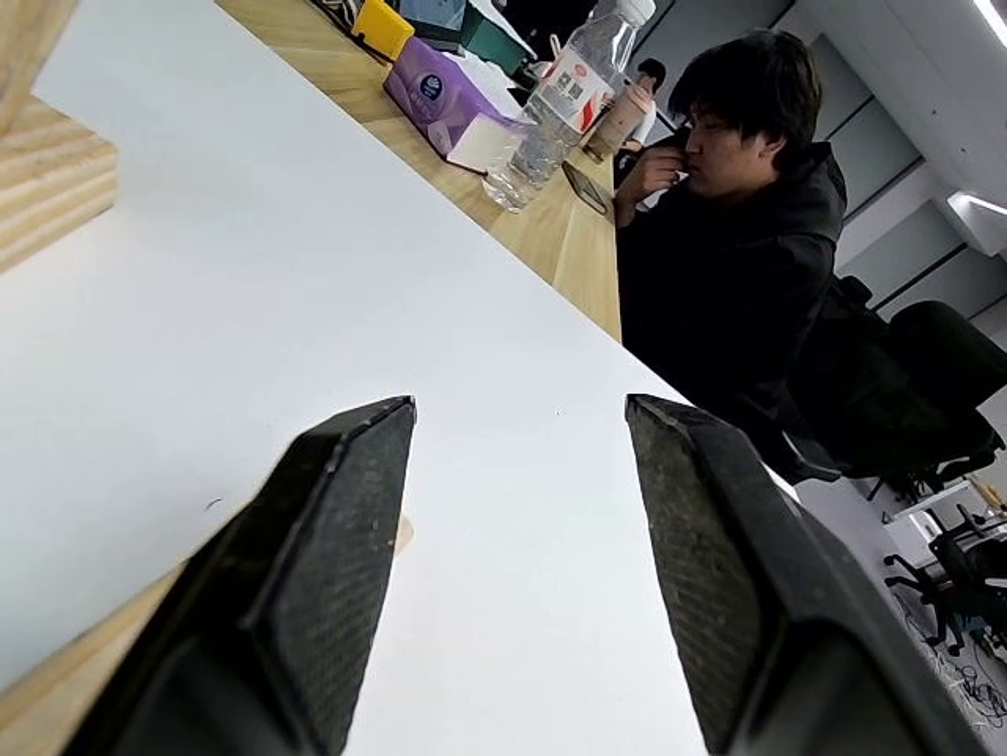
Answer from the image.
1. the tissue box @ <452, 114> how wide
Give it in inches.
2.8 inches
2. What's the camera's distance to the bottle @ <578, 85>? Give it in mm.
452 millimeters
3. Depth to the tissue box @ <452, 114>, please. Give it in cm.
48.8 centimeters
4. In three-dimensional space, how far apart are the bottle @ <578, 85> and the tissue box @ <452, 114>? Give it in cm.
12.8 centimeters
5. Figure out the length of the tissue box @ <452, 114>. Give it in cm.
13.9 centimeters
